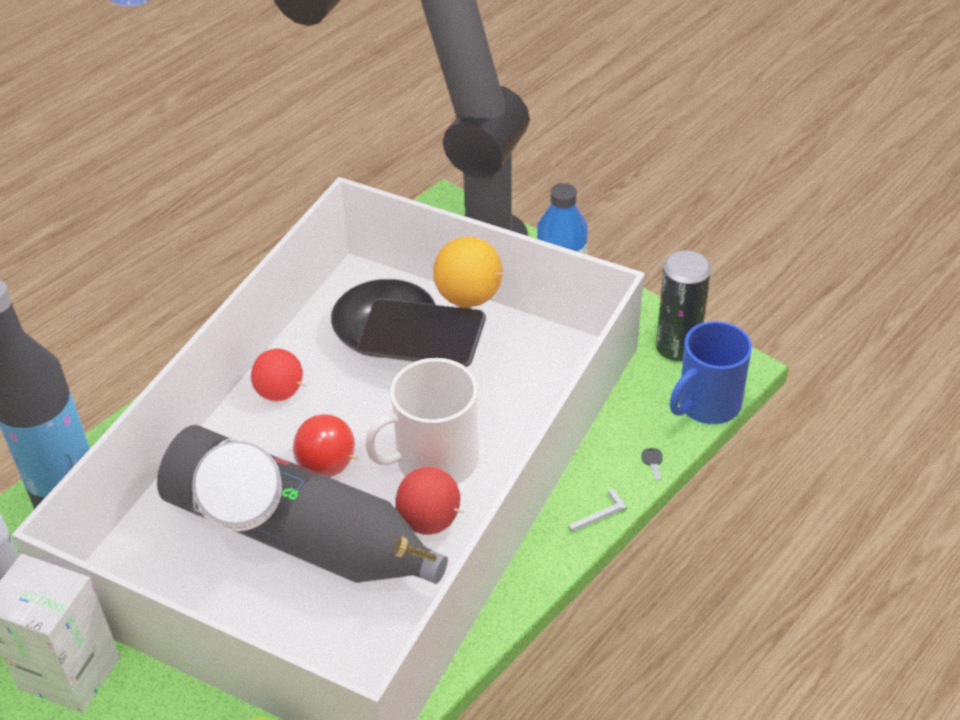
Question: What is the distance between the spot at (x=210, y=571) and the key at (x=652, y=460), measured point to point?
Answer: 49 cm

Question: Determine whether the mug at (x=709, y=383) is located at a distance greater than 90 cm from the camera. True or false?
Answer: true

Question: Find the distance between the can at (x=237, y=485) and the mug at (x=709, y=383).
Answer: 52 cm

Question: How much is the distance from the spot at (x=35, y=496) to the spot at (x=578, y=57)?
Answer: 206 cm

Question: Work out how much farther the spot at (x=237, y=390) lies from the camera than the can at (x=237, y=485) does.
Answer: 25 cm

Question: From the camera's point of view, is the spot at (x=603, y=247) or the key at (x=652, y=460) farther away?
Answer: the spot at (x=603, y=247)

